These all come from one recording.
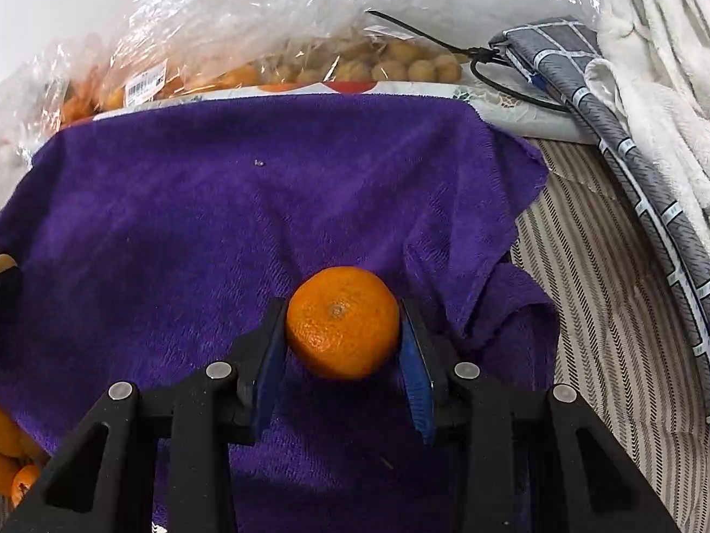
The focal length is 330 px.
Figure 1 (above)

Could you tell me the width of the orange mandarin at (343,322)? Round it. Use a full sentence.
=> The breadth of the orange mandarin at (343,322) is about 0.04 m.
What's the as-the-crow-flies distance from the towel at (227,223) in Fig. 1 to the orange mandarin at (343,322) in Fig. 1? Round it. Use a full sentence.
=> The actual distance between the towel at (227,223) in Fig. 1 and the orange mandarin at (343,322) in Fig. 1 is close to 0.10 m.
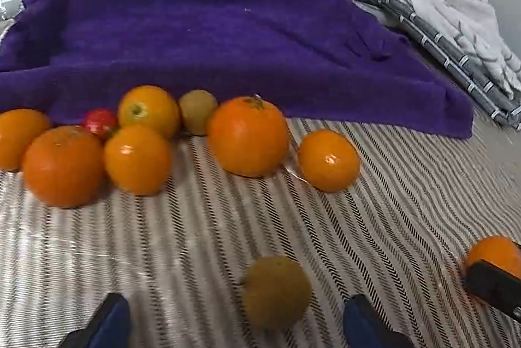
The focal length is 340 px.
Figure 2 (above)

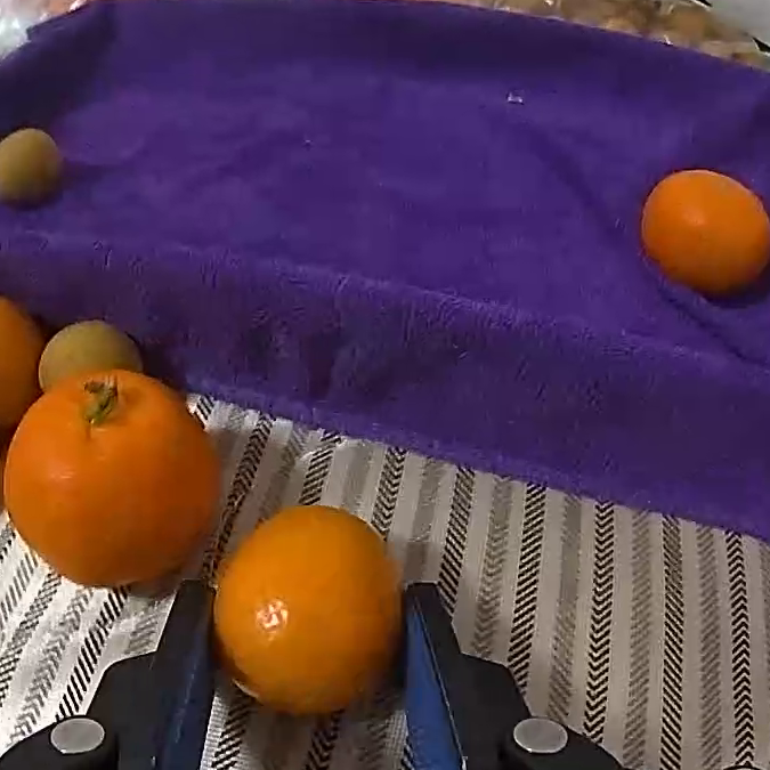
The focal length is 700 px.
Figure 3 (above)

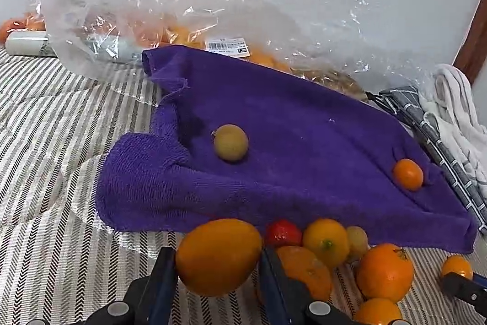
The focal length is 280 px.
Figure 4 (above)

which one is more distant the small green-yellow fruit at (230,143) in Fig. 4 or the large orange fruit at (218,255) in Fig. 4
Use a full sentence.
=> From the camera's viewpoint, the farther of the small green-yellow fruit at (230,143) in Fig. 4 and the large orange fruit at (218,255) in Fig. 4 is the small green-yellow fruit.
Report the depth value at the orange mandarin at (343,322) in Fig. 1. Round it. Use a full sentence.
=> The picture puts the orange mandarin at (343,322) in Fig. 1 at a depth of 0.10 m.
